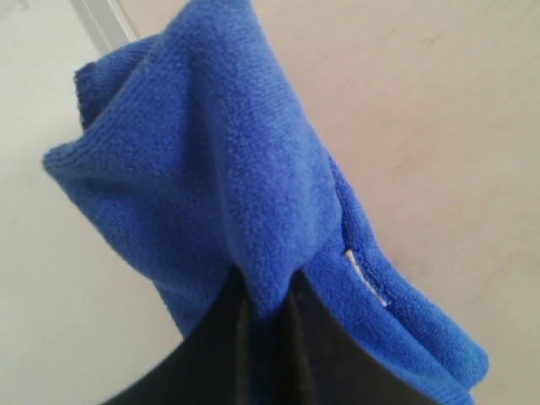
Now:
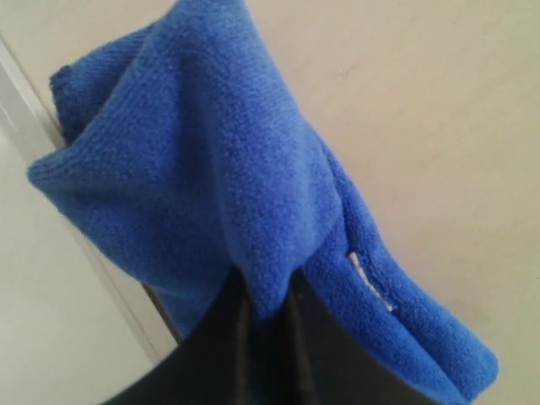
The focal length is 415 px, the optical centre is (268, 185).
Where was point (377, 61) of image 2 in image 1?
[464, 27]
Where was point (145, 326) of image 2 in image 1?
hidden
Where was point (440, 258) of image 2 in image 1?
[508, 214]
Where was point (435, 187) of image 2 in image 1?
[510, 148]
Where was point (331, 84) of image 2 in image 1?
[417, 48]
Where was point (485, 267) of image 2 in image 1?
out of view
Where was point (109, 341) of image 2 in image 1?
hidden
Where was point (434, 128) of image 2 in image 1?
[513, 92]
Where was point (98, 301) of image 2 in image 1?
hidden
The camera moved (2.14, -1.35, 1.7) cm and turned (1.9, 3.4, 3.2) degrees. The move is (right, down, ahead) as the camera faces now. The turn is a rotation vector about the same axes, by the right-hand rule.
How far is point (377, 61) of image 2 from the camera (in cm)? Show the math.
In image 1: (464, 27)
Lens distortion: small
Corrected for the turn = (464, 27) rotated by (-1.9, -3.4, -3.2) degrees = (424, 37)
Disparity in x = 424 - 377 = 47 px
Pixels from centre = 424 - 268 = 156 px
Depth = (focal length * move right - pixels from centre * move ahead) / disparity = (415 * 2.14 - 156 * 1.7) / 47 = (888.1 - 265.2) / 47 = 622.9 / 47 = 13.3 cm
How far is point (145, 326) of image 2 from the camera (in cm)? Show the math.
In image 1: hidden, so can't triangulate
Depth by eye ≈ 16.2 cm
